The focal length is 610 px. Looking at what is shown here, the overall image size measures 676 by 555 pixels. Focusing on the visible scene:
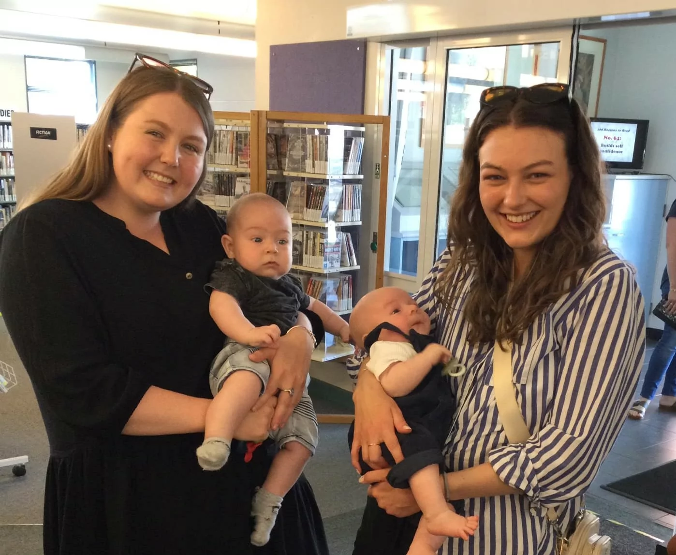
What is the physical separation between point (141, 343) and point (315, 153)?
3.09 metres

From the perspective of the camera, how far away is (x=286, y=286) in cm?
166

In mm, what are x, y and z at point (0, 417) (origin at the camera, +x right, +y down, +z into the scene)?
(-2579, 1071, 4684)

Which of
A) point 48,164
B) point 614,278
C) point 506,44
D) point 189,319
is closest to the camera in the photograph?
point 614,278

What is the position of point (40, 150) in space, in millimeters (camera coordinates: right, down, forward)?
(-3029, -1294, 6242)

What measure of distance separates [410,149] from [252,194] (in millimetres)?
3502

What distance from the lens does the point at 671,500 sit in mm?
3695

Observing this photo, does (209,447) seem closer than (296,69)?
Yes

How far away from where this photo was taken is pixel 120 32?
28.7 feet

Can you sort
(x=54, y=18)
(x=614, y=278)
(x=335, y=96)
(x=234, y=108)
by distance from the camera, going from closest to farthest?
(x=614, y=278)
(x=335, y=96)
(x=54, y=18)
(x=234, y=108)

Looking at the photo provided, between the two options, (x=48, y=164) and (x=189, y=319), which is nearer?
(x=189, y=319)

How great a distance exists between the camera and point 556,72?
393cm

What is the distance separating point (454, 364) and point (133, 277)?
0.74m

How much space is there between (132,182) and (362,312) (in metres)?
0.67

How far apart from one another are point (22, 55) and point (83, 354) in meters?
11.3

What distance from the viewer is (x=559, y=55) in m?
3.86

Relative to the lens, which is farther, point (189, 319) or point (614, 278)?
point (189, 319)

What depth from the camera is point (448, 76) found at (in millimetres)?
4578

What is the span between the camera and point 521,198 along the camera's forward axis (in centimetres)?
127

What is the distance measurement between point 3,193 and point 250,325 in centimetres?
938

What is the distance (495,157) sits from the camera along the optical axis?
1.30 meters

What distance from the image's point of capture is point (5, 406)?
491 centimetres

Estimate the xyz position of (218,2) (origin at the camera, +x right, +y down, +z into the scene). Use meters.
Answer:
(-1.55, -3.57, 7.95)
